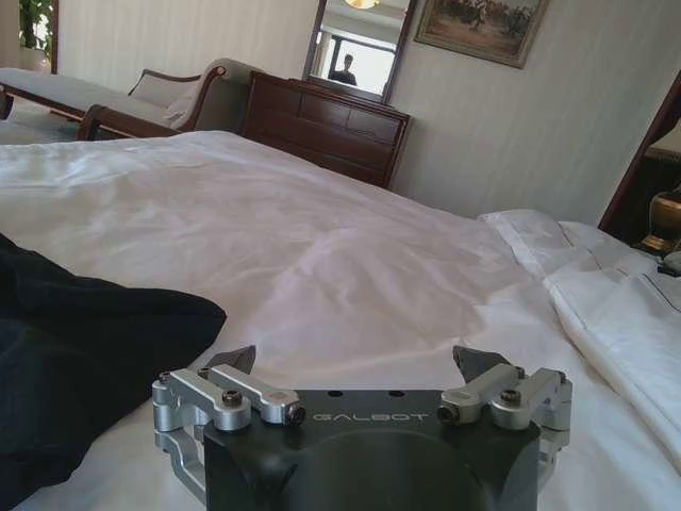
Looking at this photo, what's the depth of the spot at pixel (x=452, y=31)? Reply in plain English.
From where the picture was taken, the spot at pixel (x=452, y=31) is about 2.94 m away.
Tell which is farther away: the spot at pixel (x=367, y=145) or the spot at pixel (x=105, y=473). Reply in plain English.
Comparing how far the spot at pixel (x=367, y=145) and the spot at pixel (x=105, y=473) are from the camera, the farther is the spot at pixel (x=367, y=145).
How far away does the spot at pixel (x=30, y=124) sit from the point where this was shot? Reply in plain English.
The range from the camera to the spot at pixel (x=30, y=124) is 3.34 m.
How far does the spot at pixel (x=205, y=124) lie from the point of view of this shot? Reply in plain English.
From the viewpoint of this photo, the spot at pixel (x=205, y=124) is 2.96 m away.
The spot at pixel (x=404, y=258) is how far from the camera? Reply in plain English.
From the lens, the spot at pixel (x=404, y=258) is about 0.74 m away.
